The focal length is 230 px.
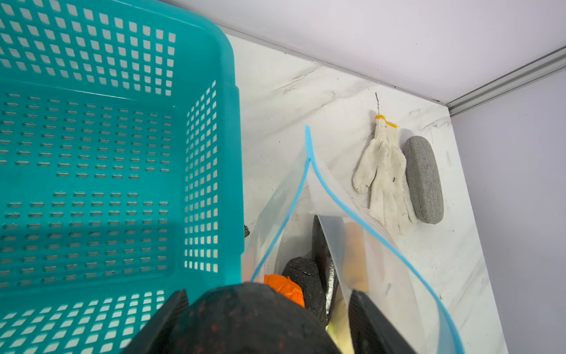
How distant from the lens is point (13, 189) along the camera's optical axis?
0.195m

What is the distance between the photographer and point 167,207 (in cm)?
25.2

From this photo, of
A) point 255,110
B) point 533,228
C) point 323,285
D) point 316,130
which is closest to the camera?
point 323,285

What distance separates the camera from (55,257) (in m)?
0.200

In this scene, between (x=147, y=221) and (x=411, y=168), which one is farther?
(x=411, y=168)

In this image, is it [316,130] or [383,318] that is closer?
[383,318]

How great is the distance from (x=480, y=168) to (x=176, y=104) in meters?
0.724

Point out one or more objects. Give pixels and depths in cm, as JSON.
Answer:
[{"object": "teal basket", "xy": [225, 61], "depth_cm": 21.1}]

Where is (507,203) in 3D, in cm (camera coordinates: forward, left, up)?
(57.2, -52.5, -5.9)

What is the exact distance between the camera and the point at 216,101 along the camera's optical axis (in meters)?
0.211

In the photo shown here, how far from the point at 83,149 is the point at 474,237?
735 mm

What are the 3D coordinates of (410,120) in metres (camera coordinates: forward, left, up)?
(0.534, -0.285, 0.118)

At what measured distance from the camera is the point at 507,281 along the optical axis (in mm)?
566

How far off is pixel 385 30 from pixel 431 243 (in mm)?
381

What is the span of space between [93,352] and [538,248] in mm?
770

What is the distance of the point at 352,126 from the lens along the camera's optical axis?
437 millimetres

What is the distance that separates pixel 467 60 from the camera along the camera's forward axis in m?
0.507

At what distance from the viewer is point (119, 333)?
0.512ft
